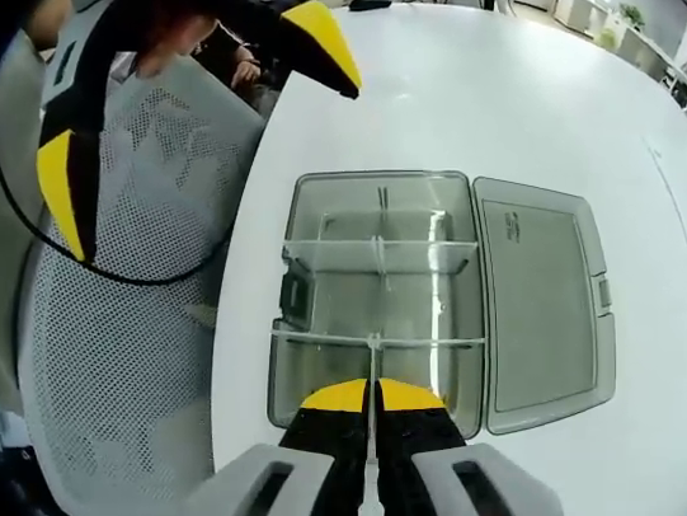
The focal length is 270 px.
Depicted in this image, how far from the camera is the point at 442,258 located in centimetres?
15.9

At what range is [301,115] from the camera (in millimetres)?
278

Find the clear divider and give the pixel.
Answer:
[372,360]

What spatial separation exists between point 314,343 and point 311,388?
0.032 metres

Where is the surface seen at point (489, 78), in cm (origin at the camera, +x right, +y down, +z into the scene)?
(19.0, -24.3, 26.0)

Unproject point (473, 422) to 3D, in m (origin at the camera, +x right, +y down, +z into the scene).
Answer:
(0.067, 0.088, 0.111)

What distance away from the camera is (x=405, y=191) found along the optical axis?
18.2 centimetres

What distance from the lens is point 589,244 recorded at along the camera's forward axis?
0.146 metres

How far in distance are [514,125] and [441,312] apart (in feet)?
0.735

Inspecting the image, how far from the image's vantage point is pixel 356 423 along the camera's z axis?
0.234ft

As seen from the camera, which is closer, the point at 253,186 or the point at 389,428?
the point at 389,428

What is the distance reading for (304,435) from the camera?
0.065m

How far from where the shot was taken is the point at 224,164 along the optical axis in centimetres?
26.0

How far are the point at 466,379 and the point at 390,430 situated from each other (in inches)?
3.76

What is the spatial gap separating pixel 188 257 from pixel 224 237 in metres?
0.046

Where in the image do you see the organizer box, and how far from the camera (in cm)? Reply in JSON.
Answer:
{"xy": [372, 303], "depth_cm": 18.6}

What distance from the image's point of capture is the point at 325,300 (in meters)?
0.193

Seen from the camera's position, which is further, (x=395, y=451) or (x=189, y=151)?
(x=189, y=151)

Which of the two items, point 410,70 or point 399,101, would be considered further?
point 410,70
